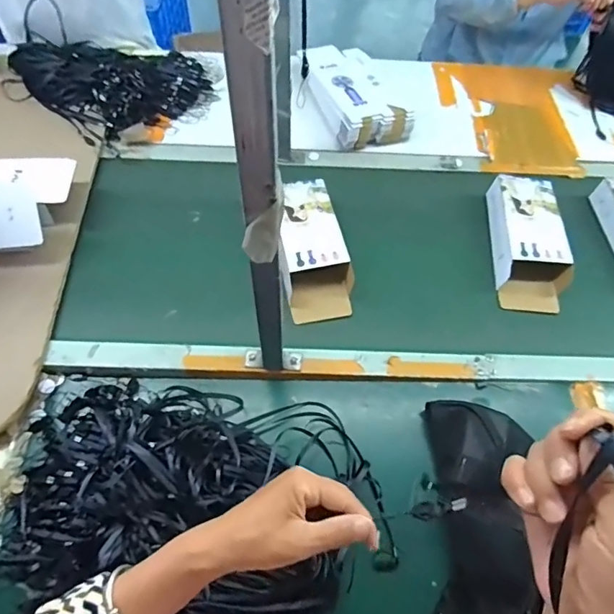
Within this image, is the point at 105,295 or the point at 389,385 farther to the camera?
the point at 105,295

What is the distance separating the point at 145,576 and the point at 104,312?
50.6 cm

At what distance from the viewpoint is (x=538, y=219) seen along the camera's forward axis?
0.785m

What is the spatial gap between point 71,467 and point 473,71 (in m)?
1.176

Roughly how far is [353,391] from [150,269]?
402 millimetres

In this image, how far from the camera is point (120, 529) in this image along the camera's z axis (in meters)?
0.554

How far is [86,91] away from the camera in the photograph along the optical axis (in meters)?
0.973

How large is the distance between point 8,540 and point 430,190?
844 mm

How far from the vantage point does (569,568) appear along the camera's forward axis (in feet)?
0.839

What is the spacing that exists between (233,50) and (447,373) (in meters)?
0.543

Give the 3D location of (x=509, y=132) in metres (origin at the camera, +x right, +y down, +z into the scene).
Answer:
(0.428, -0.369, 0.983)

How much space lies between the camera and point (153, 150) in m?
0.934

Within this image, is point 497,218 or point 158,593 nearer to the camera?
point 158,593

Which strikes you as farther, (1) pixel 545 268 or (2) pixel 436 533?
(1) pixel 545 268

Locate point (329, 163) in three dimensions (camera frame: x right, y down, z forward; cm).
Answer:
(4.4, -28.1, 91.2)

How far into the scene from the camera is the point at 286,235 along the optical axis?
0.755 metres

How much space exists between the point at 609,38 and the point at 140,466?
1.186 m

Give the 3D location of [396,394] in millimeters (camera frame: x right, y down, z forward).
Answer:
(131, 126, 681)

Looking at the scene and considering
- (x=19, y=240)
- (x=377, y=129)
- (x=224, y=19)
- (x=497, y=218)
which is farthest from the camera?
(x=377, y=129)

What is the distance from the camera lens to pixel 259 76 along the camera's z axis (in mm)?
299

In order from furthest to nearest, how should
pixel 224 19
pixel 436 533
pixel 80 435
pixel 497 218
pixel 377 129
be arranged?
pixel 377 129 → pixel 497 218 → pixel 80 435 → pixel 436 533 → pixel 224 19

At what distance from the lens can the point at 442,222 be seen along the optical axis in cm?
85.3

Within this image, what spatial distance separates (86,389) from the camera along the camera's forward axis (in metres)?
0.688
